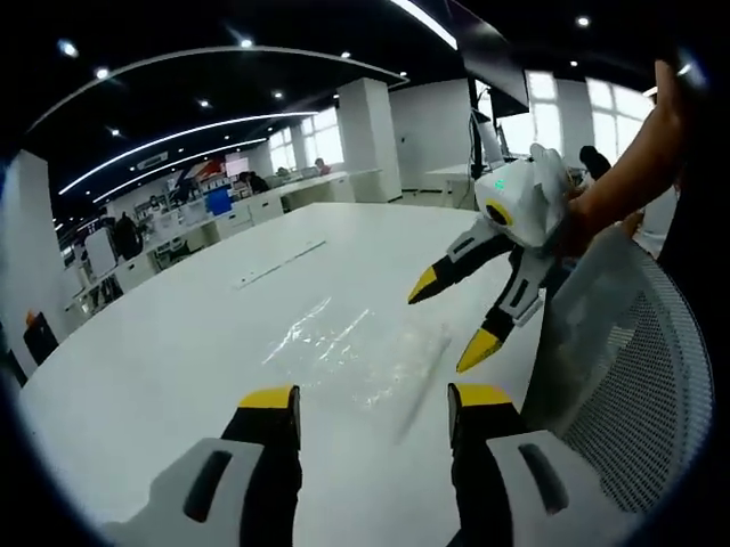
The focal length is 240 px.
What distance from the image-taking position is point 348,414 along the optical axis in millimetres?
231

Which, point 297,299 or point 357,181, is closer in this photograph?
point 297,299

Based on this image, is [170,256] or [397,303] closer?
[397,303]

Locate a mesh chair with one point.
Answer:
(639, 388)

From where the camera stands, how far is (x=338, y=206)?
3.992ft

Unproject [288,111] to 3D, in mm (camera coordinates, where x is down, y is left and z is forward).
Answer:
(-3807, 1969, 4478)

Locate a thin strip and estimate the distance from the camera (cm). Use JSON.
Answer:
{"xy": [280, 263], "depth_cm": 63.4}

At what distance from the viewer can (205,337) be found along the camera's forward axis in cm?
37.1

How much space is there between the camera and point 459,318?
34.5cm

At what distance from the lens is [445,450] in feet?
0.578

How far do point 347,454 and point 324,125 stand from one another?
619.8 centimetres

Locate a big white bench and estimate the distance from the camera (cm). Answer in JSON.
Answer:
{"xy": [171, 342], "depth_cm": 36.1}

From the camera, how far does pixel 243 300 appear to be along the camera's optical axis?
0.483m

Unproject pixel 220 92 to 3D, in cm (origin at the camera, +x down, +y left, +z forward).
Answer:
(-334.1, 279.7, 283.8)

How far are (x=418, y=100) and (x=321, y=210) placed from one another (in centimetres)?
450.2

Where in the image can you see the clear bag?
(365, 353)

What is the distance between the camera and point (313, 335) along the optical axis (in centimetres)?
35.8

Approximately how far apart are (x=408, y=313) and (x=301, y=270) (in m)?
0.315

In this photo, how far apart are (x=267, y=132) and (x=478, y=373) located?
725.0 cm

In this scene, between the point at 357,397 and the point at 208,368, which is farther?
the point at 208,368

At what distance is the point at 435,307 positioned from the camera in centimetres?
38.0
